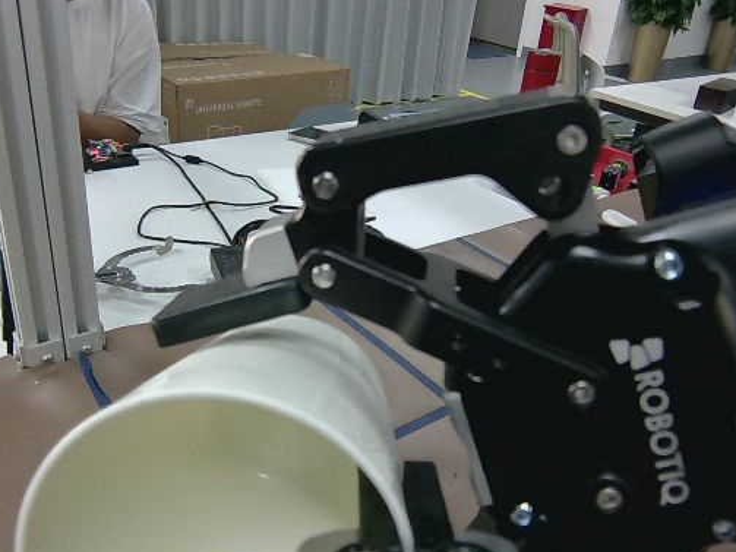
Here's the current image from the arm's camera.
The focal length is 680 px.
Input: What's the distance to point (135,469) from the camera position? A rough figure will do. Say it as you would aloud.
Output: eighteen centimetres
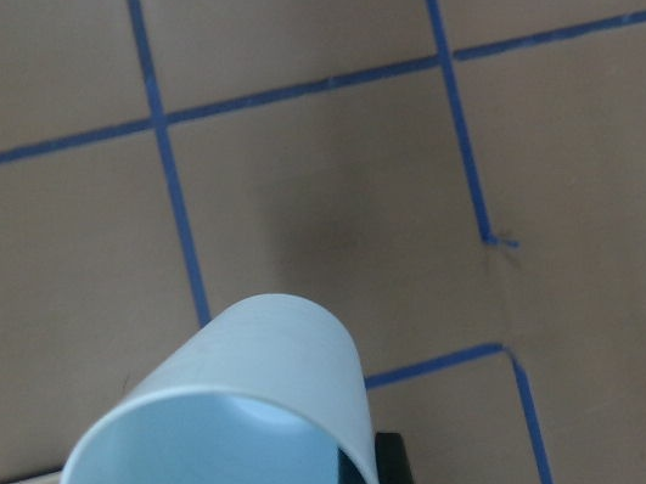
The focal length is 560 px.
Input: What's the distance to point (186,397) from the camera position? A rough figure will do. Say it as you would aloud.
Output: eighteen centimetres
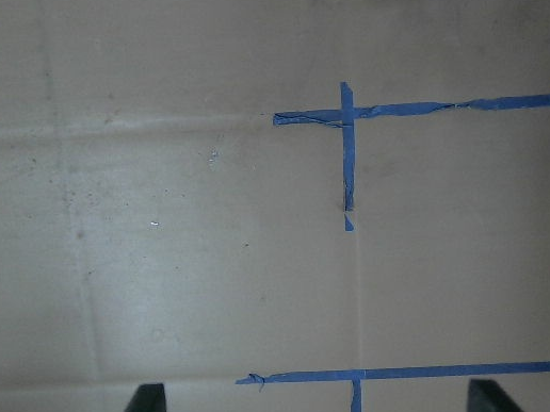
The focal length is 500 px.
Input: What's the distance to point (437,332) from the camera position? A rough figure will do. Say it as you would aloud.
Output: forty-five centimetres
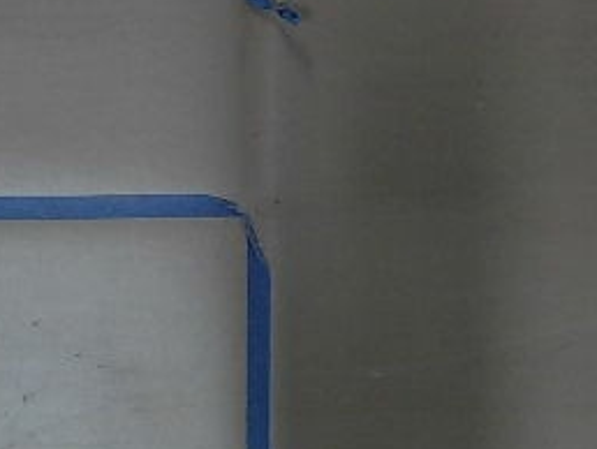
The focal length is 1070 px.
Input: What's the distance to point (17,170) from the camera position? A rough figure will do. Say it as you would aloud.
Output: forty-five centimetres
